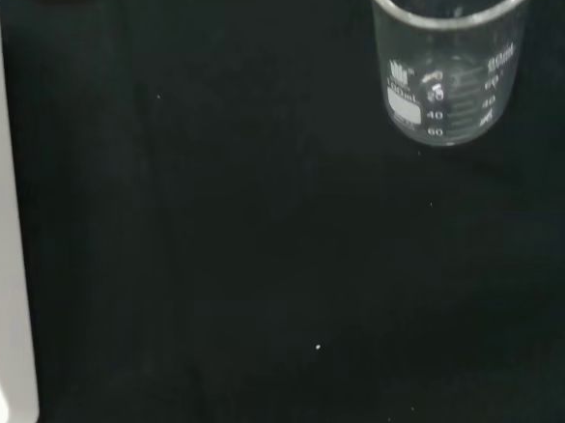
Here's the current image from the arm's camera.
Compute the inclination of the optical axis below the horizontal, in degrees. 63
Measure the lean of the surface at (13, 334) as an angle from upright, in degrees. 5
